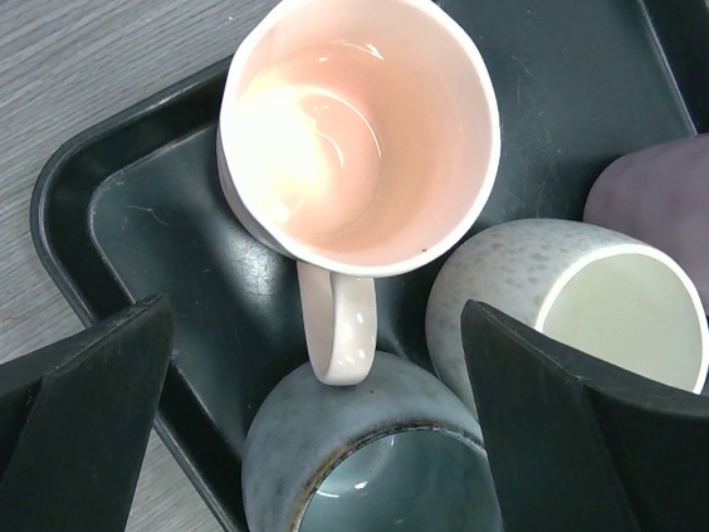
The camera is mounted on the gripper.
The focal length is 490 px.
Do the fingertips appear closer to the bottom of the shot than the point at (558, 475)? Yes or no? No
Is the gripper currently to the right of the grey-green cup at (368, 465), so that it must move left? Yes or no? No
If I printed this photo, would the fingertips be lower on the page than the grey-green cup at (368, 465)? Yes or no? No
